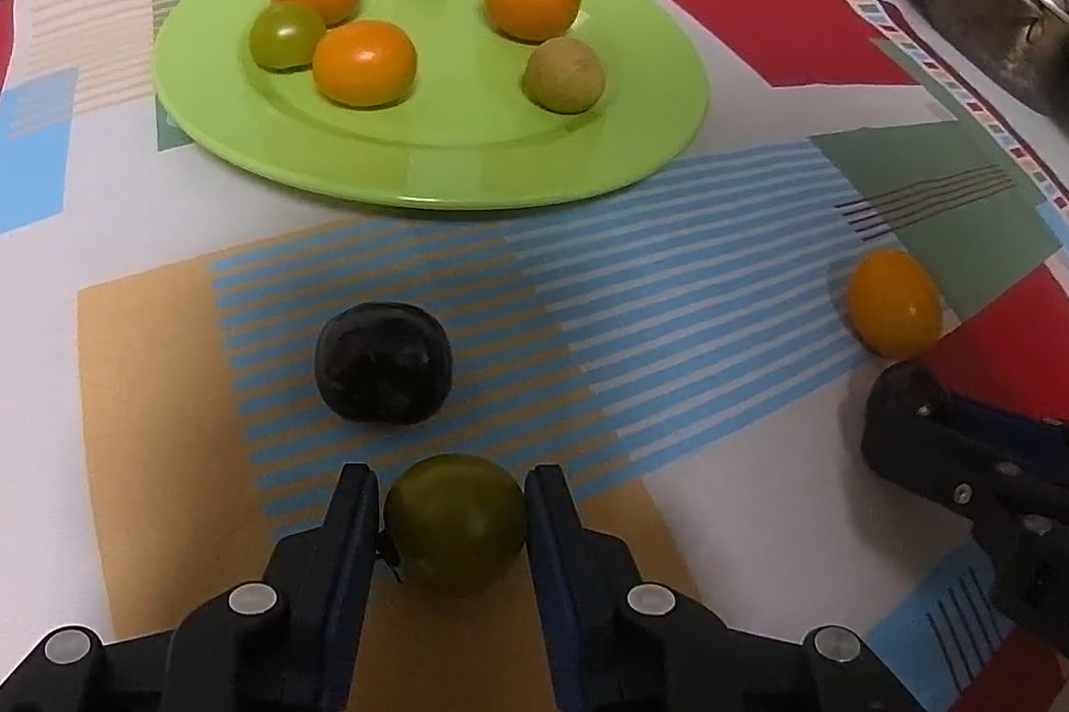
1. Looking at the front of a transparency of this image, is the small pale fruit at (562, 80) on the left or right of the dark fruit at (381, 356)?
right
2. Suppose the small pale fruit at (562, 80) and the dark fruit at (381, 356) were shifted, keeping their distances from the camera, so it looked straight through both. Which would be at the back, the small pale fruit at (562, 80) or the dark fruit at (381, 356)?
the small pale fruit
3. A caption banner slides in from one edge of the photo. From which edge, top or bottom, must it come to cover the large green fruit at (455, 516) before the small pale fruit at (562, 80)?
bottom
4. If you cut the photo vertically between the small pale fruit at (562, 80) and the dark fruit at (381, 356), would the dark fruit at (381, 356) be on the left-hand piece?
yes
